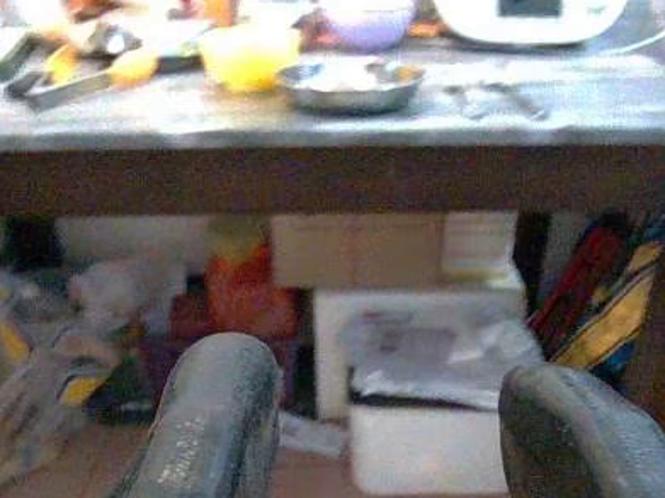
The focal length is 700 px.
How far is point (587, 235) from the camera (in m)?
1.332
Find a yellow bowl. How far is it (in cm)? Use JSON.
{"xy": [244, 56], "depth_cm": 70.1}
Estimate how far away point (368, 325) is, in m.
1.144
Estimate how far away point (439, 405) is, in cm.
102.4
